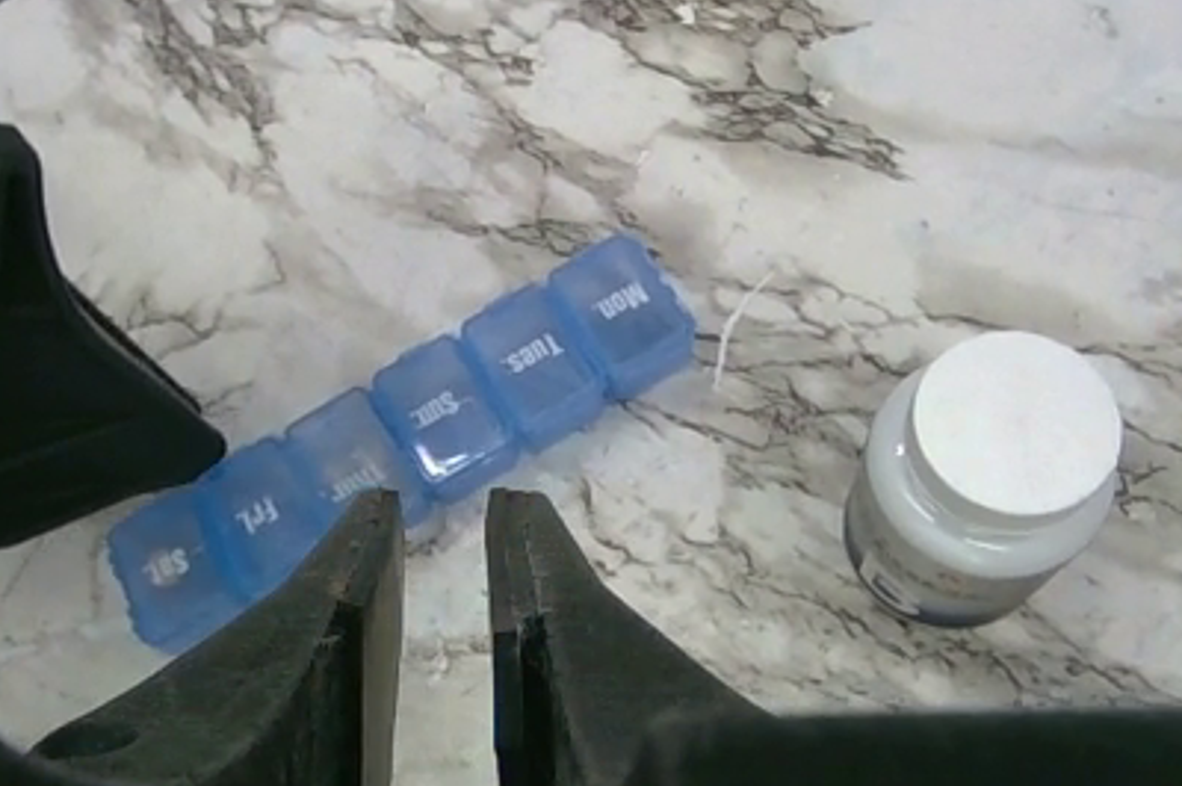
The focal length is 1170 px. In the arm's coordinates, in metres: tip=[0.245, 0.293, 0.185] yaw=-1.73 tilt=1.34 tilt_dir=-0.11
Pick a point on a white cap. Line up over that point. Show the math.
White cap: at (1015, 424)
Spot straight below the gripper: (586, 724)
Error right in the picture ≈ 0.094 m
Error up in the picture ≈ 0.038 m
Picture right, in the arm's axes = (cos(yaw), sin(yaw)) = (cos(-1.73), sin(-1.73)) = (-0.159, -0.987)
Picture up, in the arm's axes = (-sin(yaw), cos(yaw)) = (0.987, -0.159)
Move = error right · picture right + error up · picture up = 0.094 · (-0.159, -0.987) + 0.038 · (0.987, -0.159) = (0.023, -0.099) m
Goal = tip + move = (0.245, 0.293) + (0.023, -0.099) = (0.268, 0.194) m
Length of the move = √(0.023² + (-0.099)²) = 0.102 m
Lined up before moving (within 0.02 m)? 0.102 ≥ 0.02, so no
